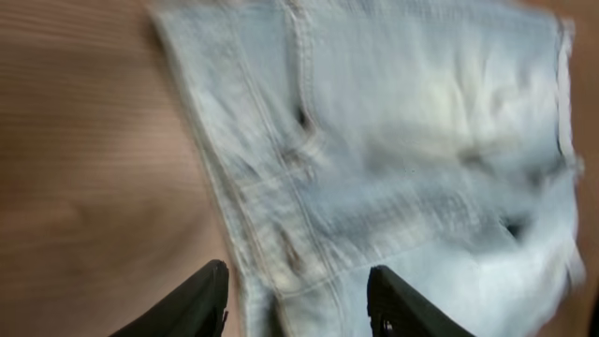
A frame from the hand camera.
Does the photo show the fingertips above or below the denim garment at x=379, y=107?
In the photo, the fingertips are below the denim garment at x=379, y=107.

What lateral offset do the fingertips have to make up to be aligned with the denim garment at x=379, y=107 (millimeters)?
72 mm right, roughly.

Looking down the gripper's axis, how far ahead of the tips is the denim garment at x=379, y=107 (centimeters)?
20.3 cm or so.

